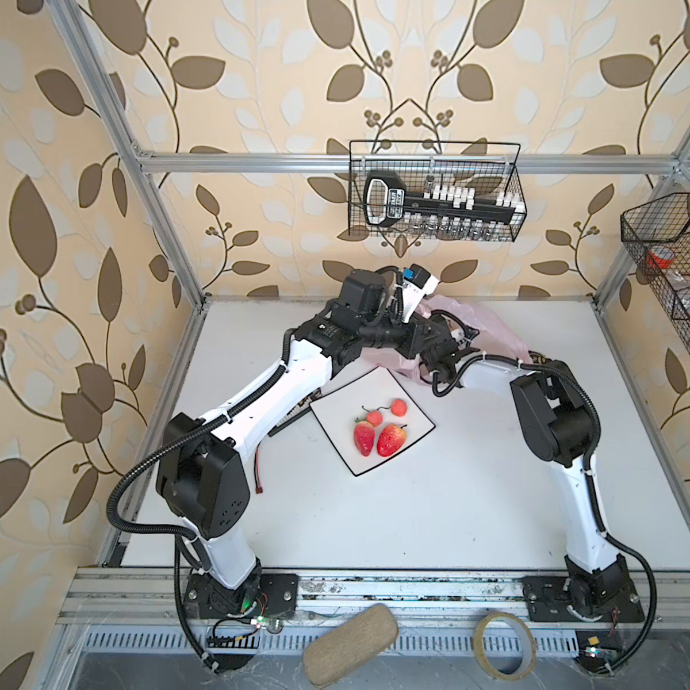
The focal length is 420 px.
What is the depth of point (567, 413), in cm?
61.3
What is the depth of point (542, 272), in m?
1.193
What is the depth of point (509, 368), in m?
0.685
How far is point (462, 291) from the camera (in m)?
1.242
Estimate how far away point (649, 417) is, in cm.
103.7
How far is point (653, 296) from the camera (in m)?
0.808
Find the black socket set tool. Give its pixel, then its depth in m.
(387, 200), 0.859 m
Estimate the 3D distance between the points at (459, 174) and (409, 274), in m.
0.390
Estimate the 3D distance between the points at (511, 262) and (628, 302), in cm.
33.6
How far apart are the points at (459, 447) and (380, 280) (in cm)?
48.5
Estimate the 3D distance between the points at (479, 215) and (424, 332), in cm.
32.1
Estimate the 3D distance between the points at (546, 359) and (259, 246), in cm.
79.7
